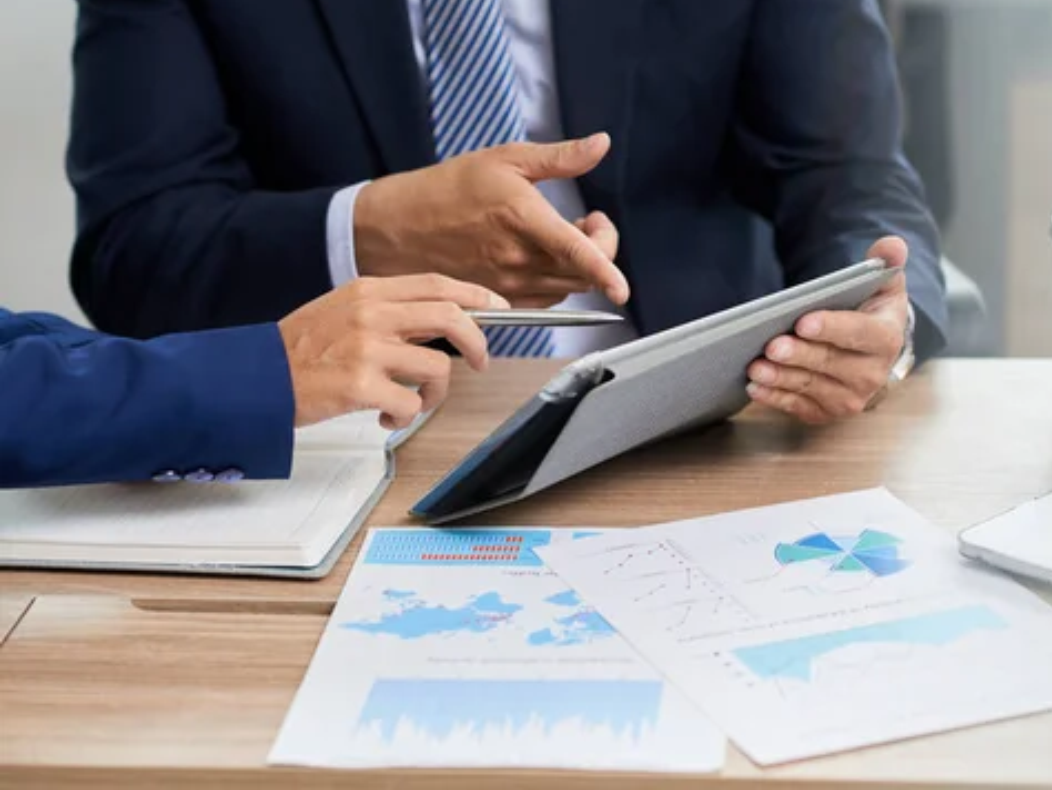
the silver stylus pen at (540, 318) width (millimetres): 10
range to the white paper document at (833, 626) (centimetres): 119
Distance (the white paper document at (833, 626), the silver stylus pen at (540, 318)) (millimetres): 291
